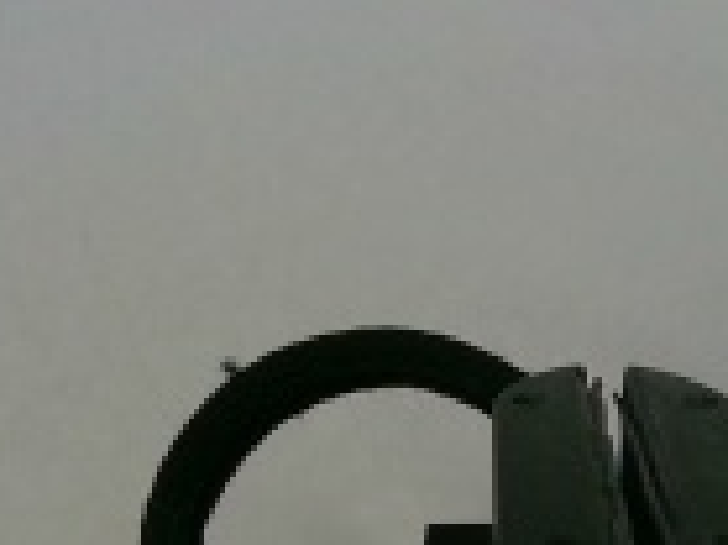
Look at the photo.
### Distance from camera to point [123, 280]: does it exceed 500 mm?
No.

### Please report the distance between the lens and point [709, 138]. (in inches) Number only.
8.5

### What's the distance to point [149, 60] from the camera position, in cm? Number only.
26.6

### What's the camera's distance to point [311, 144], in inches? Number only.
9.3

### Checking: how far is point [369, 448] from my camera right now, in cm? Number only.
19.0

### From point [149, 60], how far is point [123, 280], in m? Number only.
0.063

